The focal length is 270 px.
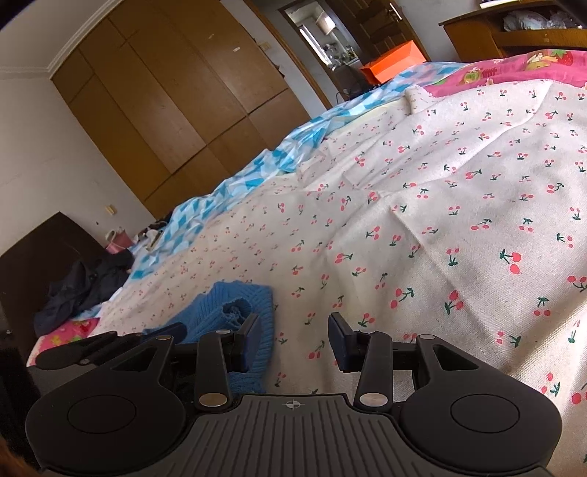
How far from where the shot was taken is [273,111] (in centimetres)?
199.7

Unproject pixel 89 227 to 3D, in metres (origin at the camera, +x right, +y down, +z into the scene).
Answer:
(-1.398, -0.181, 1.483)

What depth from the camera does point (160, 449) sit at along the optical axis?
0.038 m

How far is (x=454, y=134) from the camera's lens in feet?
0.880

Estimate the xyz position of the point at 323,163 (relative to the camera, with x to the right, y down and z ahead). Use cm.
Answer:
(5.5, -16.9, 49.0)

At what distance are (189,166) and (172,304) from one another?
78.37 inches

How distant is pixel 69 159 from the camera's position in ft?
4.940

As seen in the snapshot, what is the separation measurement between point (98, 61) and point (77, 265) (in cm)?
202.8

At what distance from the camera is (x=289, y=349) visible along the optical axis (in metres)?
0.213

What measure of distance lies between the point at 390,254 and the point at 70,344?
10.33 inches

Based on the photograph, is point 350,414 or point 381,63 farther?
point 381,63

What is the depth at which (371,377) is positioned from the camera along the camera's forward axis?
0.066 m

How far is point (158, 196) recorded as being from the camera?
87.08 inches

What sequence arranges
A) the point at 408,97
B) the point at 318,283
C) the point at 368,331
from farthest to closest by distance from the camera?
the point at 408,97 → the point at 318,283 → the point at 368,331

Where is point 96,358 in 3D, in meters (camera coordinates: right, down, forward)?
(-0.138, 0.073, 0.144)

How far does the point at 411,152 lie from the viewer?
1.028ft

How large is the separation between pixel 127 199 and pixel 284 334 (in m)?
2.393

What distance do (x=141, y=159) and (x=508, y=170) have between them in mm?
2503

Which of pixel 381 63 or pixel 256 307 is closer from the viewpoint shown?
pixel 256 307

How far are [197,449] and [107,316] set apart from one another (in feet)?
2.672

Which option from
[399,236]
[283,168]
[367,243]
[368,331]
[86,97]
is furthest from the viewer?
[86,97]

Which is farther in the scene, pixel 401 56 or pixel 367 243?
pixel 401 56

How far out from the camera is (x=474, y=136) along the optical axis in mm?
231
